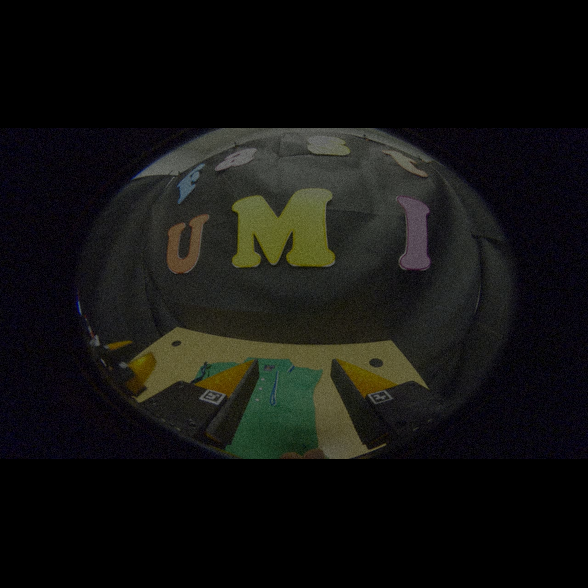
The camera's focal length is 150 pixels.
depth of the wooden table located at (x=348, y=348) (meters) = 0.535
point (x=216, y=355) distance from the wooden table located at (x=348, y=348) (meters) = 0.533
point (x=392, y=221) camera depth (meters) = 0.337
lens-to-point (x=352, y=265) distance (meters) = 0.416
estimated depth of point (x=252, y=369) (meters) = 0.122
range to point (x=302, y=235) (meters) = 0.416
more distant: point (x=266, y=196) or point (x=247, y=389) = point (x=266, y=196)
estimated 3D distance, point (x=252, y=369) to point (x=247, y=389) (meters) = 0.027
